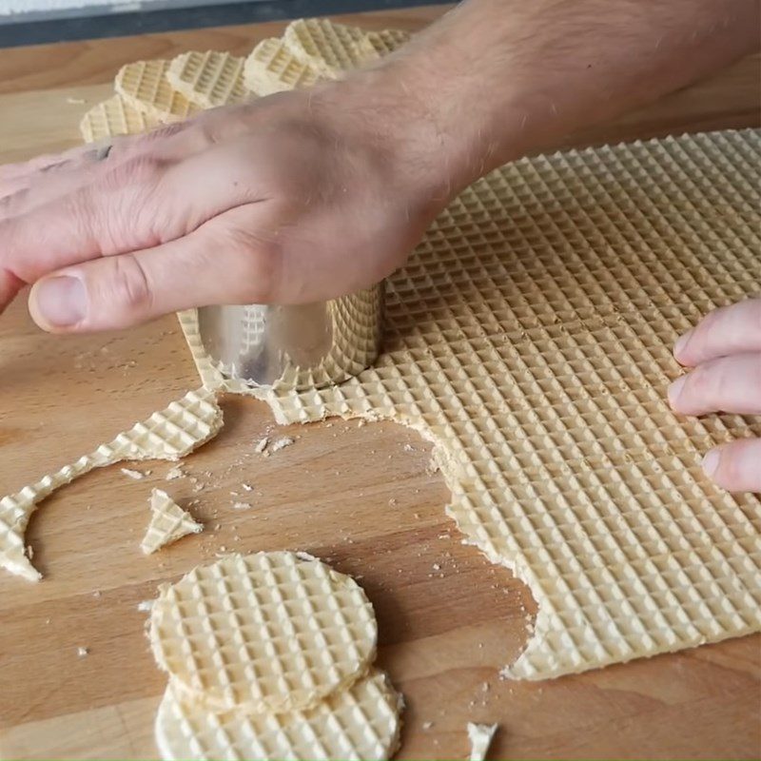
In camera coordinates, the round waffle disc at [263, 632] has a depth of 0.606 meters.
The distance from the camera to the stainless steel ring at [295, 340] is 0.692 meters.
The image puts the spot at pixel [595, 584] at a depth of 0.629 meters.
